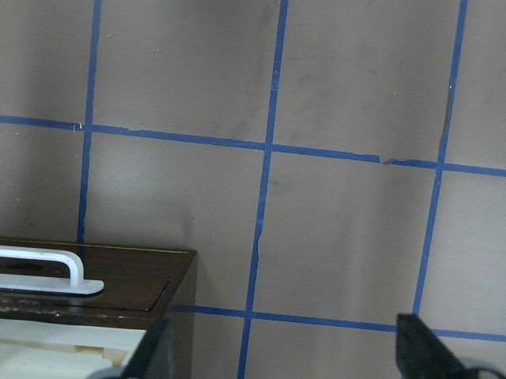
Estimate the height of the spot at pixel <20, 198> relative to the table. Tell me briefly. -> Its height is 0.000 meters.
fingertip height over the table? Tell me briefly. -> I'd estimate 0.350 meters.
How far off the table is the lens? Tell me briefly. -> The camera is at 0.503 meters.
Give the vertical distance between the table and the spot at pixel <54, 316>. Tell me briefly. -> Its height is 0.209 meters.
